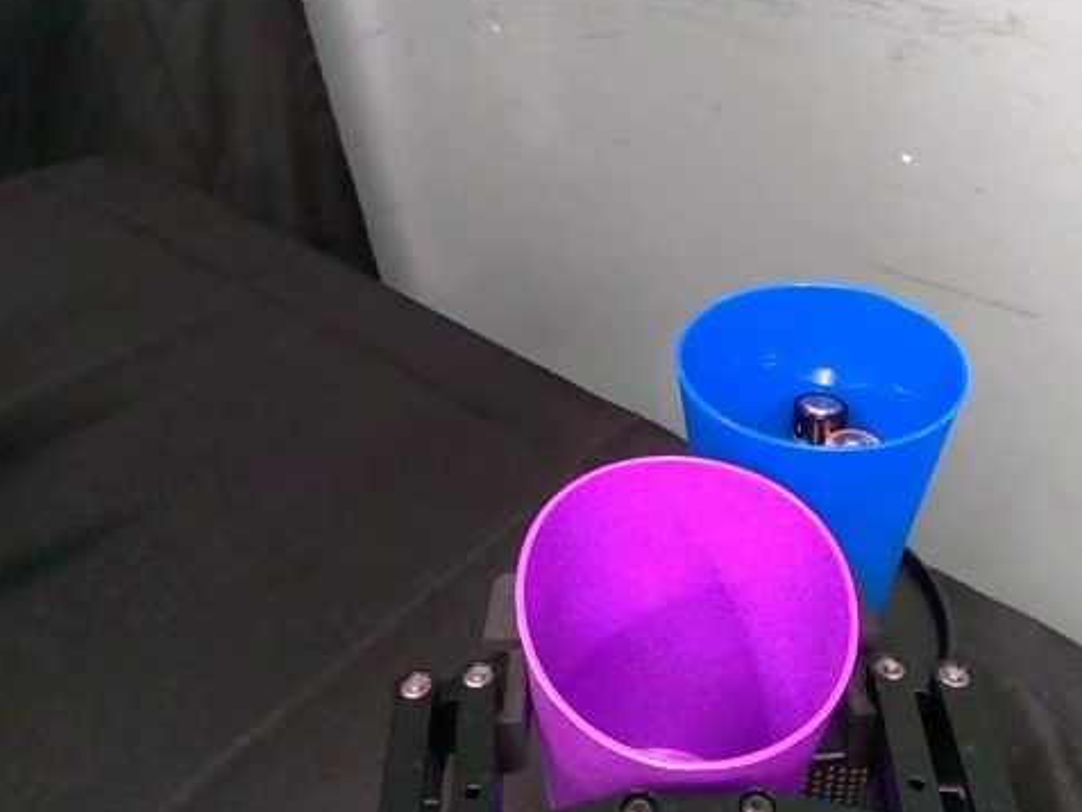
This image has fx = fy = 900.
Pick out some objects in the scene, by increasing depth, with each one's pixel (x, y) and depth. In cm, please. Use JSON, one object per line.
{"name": "battery", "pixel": [817, 416], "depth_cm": 22.2}
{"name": "blue plastic cup", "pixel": [745, 361], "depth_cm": 22.8}

